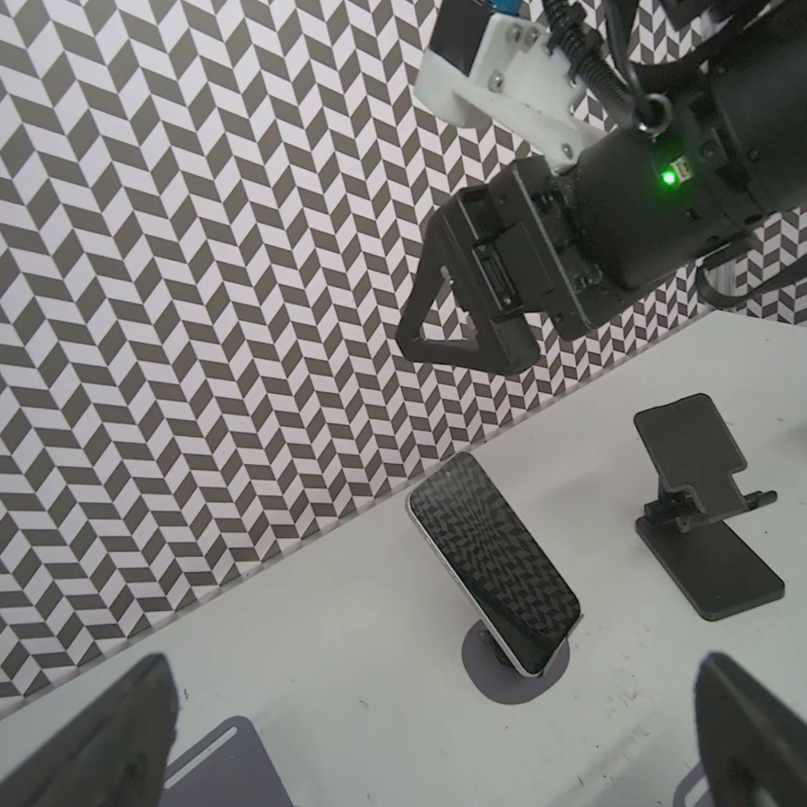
For the fingers to point right at the grey stand located at (501, 682), the wrist-cam view says move down.
In the pointing direction, the distance still to close between the jaws and the grey stand located at (501, 682) is 198 millimetres.
Along the gripper's pointing direction, the phone stand located at (718, 570) lies ahead of the fingertips by 252 millimetres.
